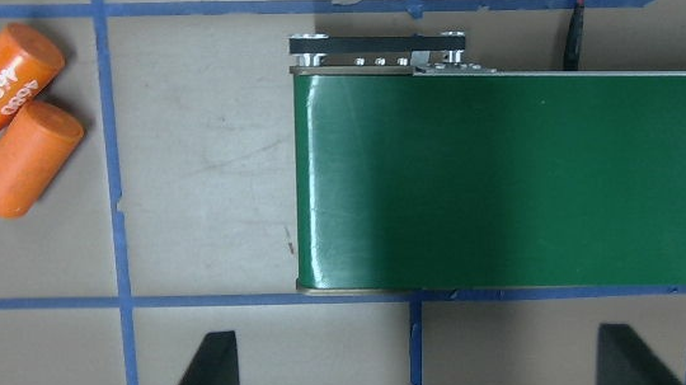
- Would moving the gripper 0.35m in its pointing direction leave it still before the orange cylinder near x=17, y=64? Yes or no?
= No.
- How far across, left or right, is the orange cylinder near x=17, y=64 from the jaws (metres)? A rough figure will do.
= 0.26 to the left
- From the end effector's own viewpoint, up or down to point at the orange cylinder near x=17, y=64?
= up
